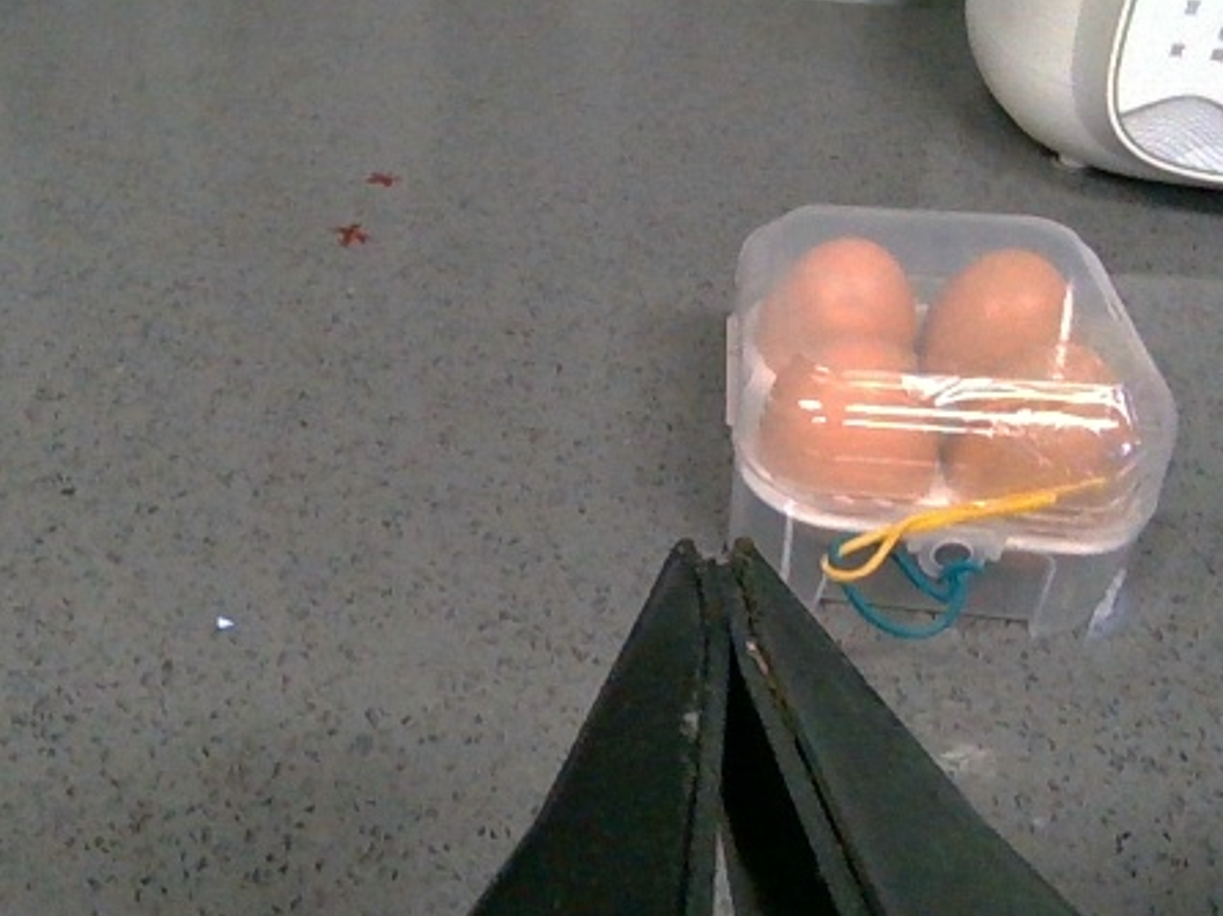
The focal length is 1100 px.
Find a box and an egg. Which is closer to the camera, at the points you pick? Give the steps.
Box: at (944, 374), depth ≈ 24.4 cm
Egg: at (848, 292), depth ≈ 28.3 cm
Comparison: 24.4 < 28.3
Closer to the camera: box
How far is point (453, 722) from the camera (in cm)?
23.5
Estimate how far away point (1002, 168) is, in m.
0.49
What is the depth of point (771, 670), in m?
0.08
